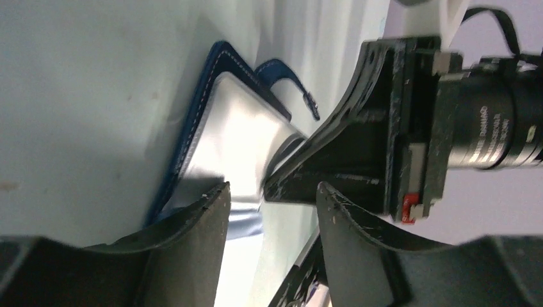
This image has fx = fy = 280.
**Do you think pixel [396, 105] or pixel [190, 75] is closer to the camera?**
Pixel [190, 75]

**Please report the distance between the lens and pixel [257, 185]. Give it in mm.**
~190 mm

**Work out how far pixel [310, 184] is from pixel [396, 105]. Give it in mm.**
~71 mm

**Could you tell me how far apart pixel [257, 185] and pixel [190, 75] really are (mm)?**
~98 mm

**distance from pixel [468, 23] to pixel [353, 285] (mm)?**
~575 mm

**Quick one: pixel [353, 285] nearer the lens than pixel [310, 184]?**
Yes

